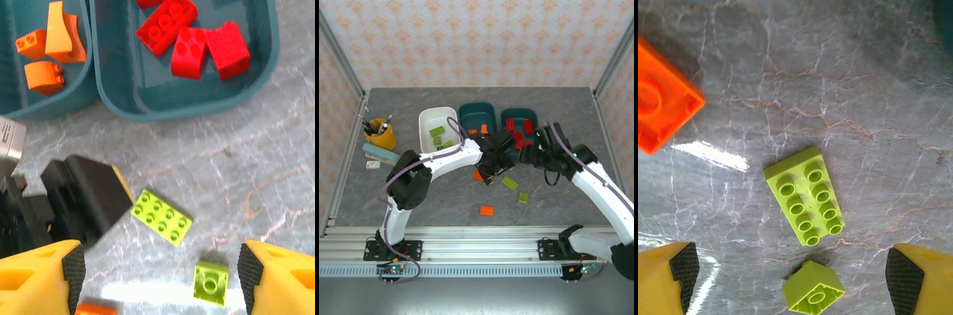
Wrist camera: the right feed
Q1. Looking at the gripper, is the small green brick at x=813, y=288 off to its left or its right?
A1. right

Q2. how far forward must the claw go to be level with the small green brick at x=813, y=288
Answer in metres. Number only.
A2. 0.051

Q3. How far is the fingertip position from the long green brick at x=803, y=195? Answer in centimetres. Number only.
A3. 5.4

